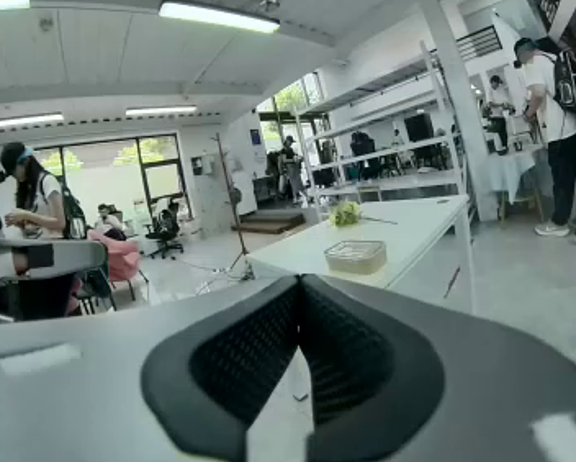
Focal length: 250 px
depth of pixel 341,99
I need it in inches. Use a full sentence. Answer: In camera coordinates, pixel 341,99 has a depth of 112.9 in.
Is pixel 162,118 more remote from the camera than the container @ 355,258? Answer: Yep
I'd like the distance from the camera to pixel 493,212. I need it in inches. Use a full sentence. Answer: The camera is separated from pixel 493,212 by 87.7 in.
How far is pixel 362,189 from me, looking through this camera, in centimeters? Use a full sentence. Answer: The depth of pixel 362,189 is 277.8 cm.
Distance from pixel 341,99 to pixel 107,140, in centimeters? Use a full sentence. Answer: A string stretched from pixel 107,140 to pixel 341,99 would measure 477.2 cm.
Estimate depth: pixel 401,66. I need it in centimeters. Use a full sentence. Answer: Pixel 401,66 is at a depth of 200.9 cm.
